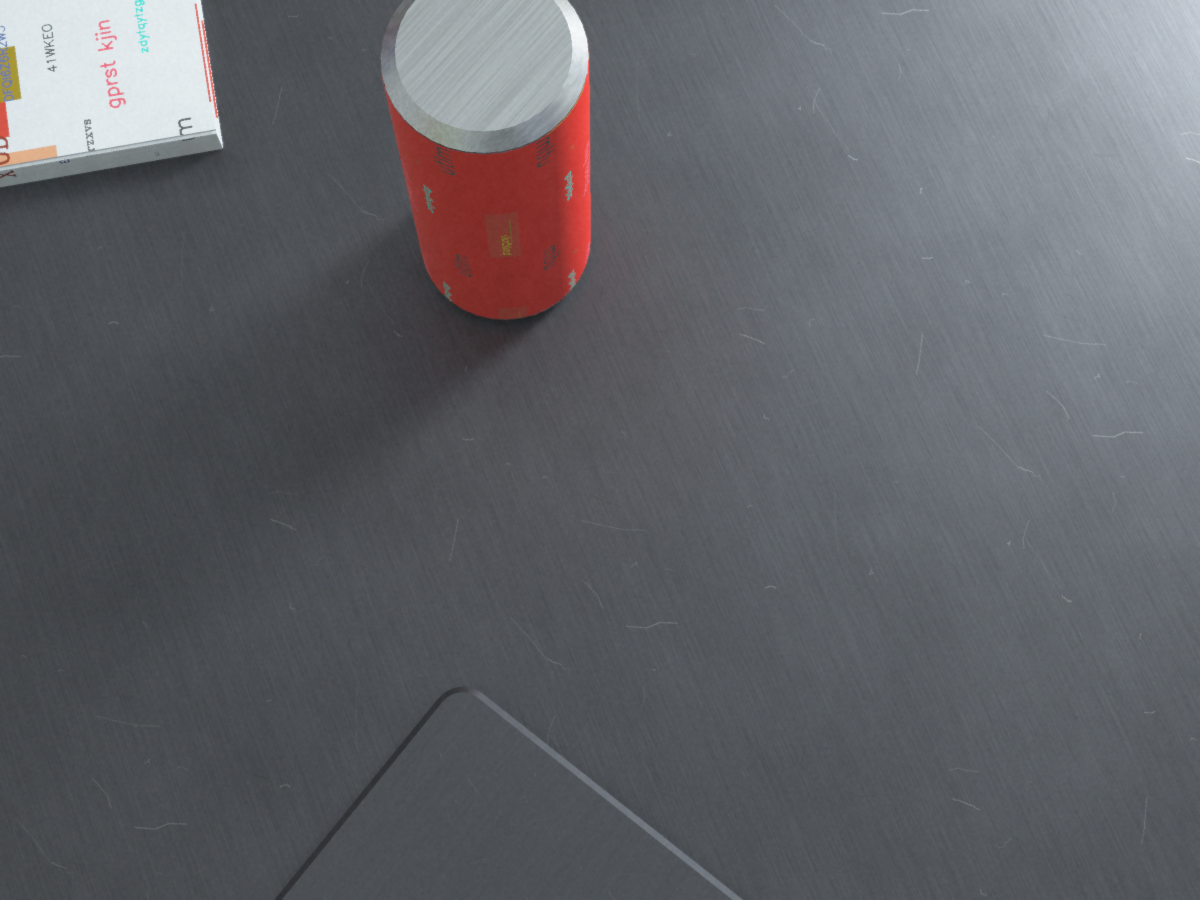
the can at (494, 147) depth from viewpoint - 52 cm.
the point at (1114, 661) distance from the point at (130, 113) - 35 cm.
the point at (600, 123) camera distance - 66 cm.
dist the point at (375, 44) to the can at (494, 147) - 17 cm.
the point at (375, 44) range from camera - 67 cm.
